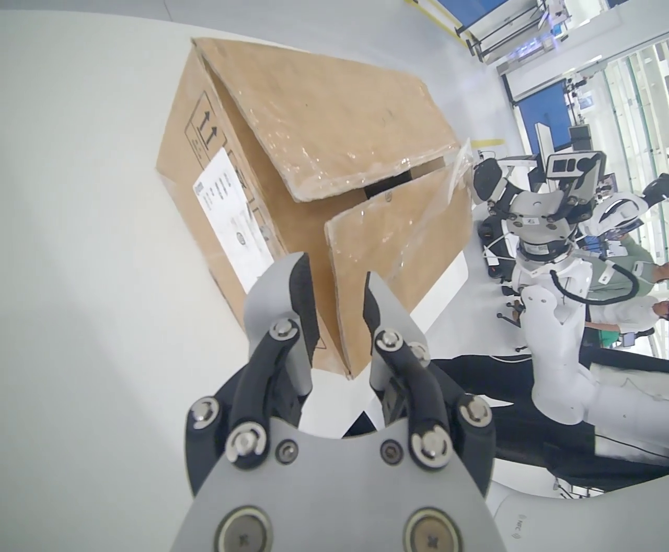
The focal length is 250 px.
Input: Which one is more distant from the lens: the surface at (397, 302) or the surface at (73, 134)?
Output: surface at (73, 134)
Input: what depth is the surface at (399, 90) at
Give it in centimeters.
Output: 26.4
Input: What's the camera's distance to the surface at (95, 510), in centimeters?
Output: 18.4
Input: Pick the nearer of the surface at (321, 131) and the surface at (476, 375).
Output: surface at (321, 131)
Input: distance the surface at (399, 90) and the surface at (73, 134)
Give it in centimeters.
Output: 31.9
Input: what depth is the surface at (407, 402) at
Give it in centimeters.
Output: 6.9
